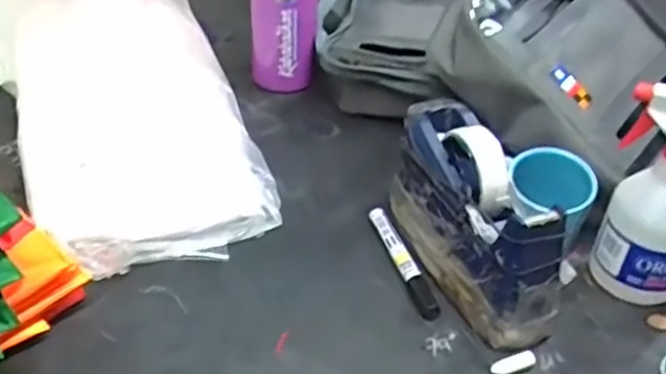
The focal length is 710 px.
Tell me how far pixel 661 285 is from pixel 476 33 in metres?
0.275

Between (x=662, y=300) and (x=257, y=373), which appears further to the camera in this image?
(x=662, y=300)

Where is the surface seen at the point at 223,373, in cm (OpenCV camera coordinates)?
(-8.3, 14.3, 54.6)

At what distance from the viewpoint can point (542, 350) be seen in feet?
1.875

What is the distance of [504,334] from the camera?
1.873ft

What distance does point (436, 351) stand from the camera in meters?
0.575

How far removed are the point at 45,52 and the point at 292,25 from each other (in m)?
0.304

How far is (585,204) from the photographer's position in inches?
23.87

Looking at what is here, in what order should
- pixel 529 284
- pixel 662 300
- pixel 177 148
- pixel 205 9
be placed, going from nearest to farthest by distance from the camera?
pixel 529 284, pixel 662 300, pixel 177 148, pixel 205 9

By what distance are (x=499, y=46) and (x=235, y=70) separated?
1.200ft

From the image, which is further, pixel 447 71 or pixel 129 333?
pixel 447 71

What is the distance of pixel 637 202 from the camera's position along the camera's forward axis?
1.886 ft

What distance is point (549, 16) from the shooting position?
744 millimetres

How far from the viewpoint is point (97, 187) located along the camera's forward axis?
0.693m

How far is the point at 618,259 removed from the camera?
0.605m

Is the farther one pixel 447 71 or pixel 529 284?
pixel 447 71

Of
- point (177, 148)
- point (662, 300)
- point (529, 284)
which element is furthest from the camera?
point (177, 148)

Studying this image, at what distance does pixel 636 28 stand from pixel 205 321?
54.2 centimetres

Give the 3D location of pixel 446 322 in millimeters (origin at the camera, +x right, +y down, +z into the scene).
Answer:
(96, 114, 602)

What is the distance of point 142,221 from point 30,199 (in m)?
0.107

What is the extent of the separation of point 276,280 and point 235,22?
0.503 meters

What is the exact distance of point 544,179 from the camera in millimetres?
707

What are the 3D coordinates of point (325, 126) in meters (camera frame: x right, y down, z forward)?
(-0.009, -0.068, 0.810)
